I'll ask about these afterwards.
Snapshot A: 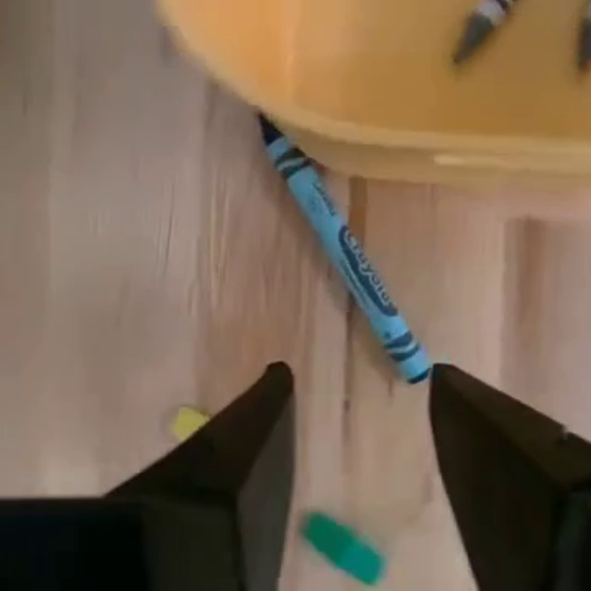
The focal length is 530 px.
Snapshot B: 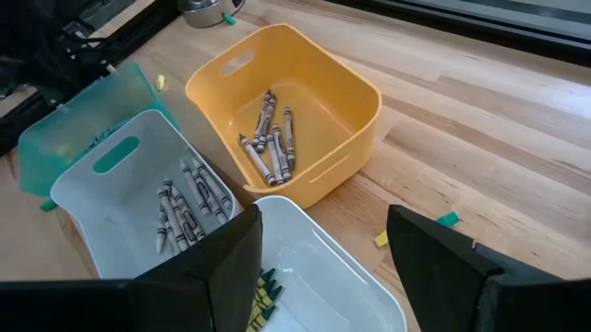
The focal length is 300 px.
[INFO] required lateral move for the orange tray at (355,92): Right
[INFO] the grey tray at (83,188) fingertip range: 332 mm
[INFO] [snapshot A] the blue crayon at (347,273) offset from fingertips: Left 3 mm / up 9 mm / forward 46 mm
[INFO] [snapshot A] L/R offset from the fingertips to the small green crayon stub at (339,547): Left 5 mm
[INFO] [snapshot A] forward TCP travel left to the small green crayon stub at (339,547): 22 mm
